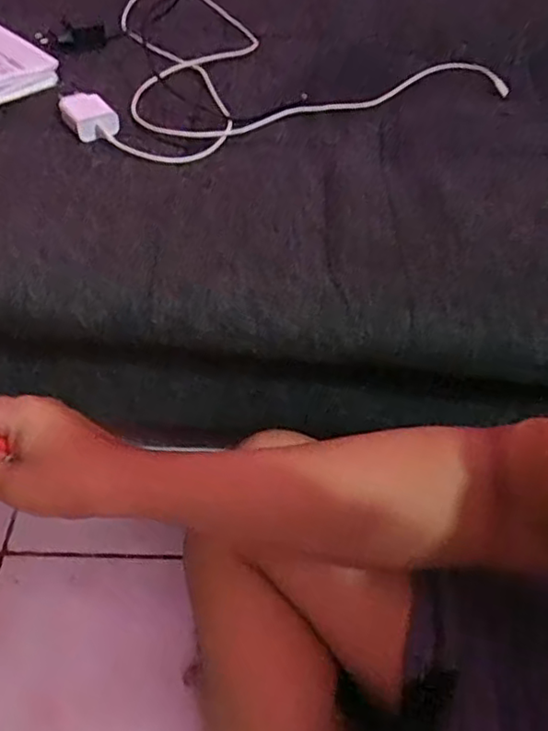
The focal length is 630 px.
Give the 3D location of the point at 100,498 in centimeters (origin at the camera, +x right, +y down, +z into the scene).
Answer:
(-10.7, 8.2, 38.6)

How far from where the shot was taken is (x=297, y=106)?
672 millimetres

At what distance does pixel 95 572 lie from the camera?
66.9cm

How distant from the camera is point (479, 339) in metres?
0.487

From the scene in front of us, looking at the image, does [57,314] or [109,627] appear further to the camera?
[109,627]

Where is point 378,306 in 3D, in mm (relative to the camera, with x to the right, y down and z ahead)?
(82, -47, 489)

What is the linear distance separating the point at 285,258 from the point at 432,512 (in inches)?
9.16

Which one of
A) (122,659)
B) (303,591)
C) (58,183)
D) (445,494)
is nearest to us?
(445,494)

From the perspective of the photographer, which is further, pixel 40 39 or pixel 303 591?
pixel 40 39

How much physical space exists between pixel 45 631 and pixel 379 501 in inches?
15.93

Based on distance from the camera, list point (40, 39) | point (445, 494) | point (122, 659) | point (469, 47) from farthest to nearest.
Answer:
point (469, 47) > point (40, 39) > point (122, 659) > point (445, 494)

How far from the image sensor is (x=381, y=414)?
598 mm

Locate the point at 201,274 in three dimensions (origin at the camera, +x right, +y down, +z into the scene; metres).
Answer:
(-0.058, -0.073, 0.502)

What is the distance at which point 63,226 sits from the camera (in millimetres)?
522

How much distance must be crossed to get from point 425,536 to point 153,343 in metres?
0.254

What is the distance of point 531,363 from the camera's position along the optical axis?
1.630 ft

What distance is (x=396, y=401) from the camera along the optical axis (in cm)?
57.6

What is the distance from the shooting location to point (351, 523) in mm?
398

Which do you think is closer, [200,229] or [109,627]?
[200,229]

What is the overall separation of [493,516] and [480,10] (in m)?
0.961

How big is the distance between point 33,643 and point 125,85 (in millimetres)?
626

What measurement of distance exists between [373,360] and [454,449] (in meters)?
0.125

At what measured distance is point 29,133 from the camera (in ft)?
2.029
